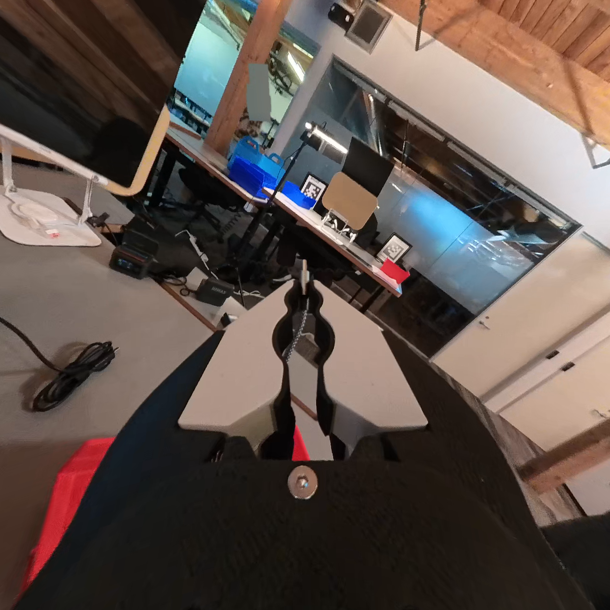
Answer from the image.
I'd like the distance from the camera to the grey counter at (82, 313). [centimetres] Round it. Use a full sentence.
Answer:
The grey counter at (82, 313) has a depth from the camera of 48 centimeters.
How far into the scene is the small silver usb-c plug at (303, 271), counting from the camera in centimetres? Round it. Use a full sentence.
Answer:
From where the picture was taken, the small silver usb-c plug at (303, 271) is about 14 centimeters away.
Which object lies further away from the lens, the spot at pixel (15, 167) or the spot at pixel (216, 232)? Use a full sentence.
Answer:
Checking the spot at pixel (15, 167) against the spot at pixel (216, 232), the farther from the camera turns out to be the spot at pixel (216, 232).
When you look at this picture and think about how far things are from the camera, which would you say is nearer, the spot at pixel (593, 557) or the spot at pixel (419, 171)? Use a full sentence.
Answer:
The nearer to the camera, of the spot at pixel (593, 557) and the spot at pixel (419, 171), is the spot at pixel (593, 557).
